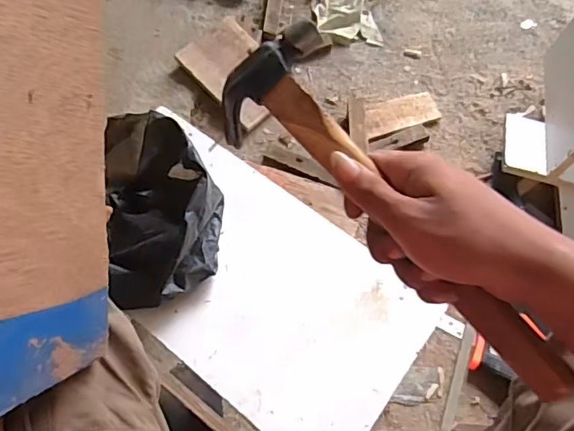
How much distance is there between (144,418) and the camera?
407 millimetres

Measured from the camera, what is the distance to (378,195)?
0.308 metres

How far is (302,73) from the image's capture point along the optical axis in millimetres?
1034

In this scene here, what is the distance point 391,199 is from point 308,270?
30.3cm

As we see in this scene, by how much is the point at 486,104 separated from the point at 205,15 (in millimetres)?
587

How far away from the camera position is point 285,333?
0.552 meters

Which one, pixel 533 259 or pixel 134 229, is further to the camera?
pixel 134 229

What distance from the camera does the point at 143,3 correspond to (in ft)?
3.462

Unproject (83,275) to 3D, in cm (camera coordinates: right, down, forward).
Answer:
(-13.7, 4.0, 34.9)

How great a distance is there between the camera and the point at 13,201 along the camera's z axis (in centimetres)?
29.5

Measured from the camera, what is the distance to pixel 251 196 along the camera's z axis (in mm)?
626

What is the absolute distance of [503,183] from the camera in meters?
0.941

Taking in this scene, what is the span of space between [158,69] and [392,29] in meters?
0.492

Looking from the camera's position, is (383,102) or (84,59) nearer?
(84,59)

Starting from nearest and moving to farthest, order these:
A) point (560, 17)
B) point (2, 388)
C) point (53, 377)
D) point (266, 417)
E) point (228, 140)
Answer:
point (2, 388) → point (53, 377) → point (266, 417) → point (228, 140) → point (560, 17)

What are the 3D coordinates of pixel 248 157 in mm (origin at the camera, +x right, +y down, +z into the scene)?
(-70, -105, 947)

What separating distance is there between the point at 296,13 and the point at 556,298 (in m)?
0.962

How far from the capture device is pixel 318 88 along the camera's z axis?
3.367 ft

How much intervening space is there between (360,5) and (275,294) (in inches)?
29.73

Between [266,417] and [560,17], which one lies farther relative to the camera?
[560,17]

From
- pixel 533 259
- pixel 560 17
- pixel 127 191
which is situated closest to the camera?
pixel 533 259

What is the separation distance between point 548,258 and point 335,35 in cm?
88.8

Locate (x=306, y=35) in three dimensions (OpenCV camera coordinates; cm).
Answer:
(1.3, -12.1, 35.0)
